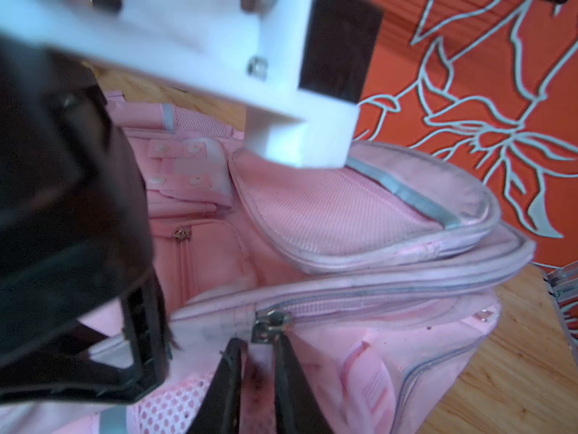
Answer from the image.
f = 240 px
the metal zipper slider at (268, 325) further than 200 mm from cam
No
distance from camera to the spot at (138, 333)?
71 mm
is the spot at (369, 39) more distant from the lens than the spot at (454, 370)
No
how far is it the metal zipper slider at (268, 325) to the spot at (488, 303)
115 mm
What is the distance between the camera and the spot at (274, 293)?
94 mm
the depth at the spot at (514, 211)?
497 mm
